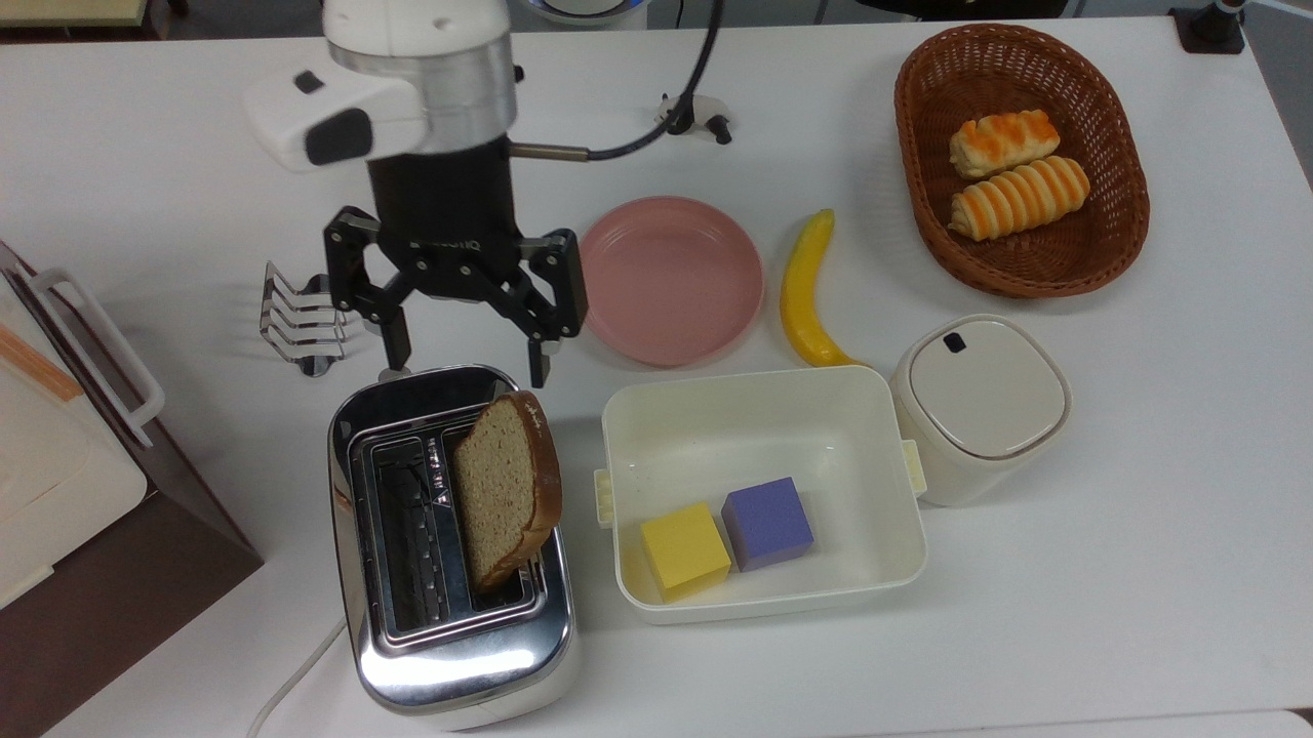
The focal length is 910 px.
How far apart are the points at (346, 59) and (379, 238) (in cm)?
11.9
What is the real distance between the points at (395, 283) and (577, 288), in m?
0.104
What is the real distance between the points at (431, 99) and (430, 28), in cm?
3.2
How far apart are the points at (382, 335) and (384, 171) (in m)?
0.137
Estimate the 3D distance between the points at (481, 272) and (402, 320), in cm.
9.2
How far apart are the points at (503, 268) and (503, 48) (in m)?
0.123
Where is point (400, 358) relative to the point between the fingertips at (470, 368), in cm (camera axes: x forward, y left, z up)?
-0.3, 4.4, 0.6
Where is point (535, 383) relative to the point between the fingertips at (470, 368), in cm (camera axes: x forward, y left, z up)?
-1.6, -4.4, -1.0
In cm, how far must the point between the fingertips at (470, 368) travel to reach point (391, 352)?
4.9
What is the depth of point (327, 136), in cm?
41.3
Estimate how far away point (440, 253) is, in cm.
51.4
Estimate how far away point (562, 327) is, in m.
0.530
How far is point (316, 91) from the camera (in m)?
0.417
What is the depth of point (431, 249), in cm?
51.3
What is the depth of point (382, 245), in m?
0.518
